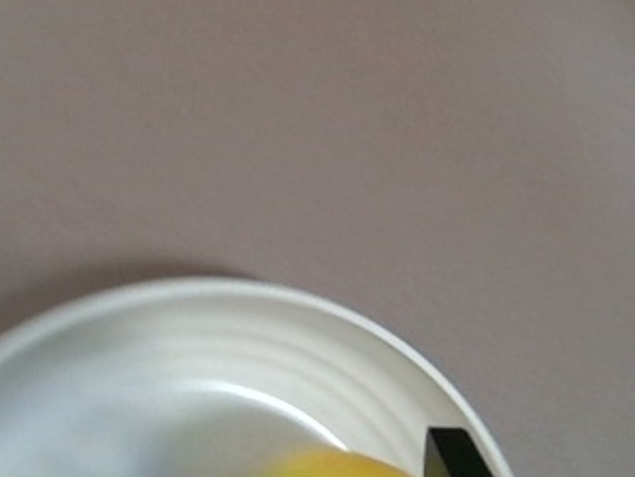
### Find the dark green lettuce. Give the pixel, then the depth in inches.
I can't find the dark green lettuce in this picture.

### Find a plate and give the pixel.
79,390

